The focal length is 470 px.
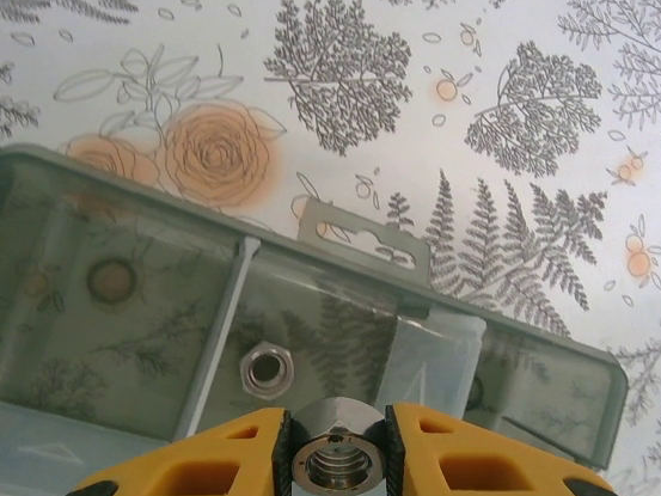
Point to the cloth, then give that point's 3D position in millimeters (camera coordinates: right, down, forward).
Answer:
(527, 87), at (87, -71, 208)

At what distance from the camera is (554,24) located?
0.213m

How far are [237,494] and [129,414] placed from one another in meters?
0.118

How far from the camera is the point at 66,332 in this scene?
0.157 metres

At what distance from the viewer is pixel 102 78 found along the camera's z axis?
0.165 m

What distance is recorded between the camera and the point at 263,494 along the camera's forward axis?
0.204ft

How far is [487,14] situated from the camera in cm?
20.5

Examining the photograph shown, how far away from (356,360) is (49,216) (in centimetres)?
12.0

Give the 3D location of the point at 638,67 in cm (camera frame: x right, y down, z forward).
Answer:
(14.7, -8.6, 22.4)

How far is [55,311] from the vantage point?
156 millimetres

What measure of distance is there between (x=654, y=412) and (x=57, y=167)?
25.9 cm

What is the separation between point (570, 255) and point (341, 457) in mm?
161

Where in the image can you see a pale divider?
(221, 338)

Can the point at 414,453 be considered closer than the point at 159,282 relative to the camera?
Yes

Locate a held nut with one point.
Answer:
[335, 461]

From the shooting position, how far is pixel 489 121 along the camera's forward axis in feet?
0.664

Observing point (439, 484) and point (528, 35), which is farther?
point (528, 35)

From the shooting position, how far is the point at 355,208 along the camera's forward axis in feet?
0.608

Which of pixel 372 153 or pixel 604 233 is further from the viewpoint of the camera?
pixel 604 233

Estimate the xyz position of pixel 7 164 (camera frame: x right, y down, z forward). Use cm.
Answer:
(-7.9, -2.0, 11.4)
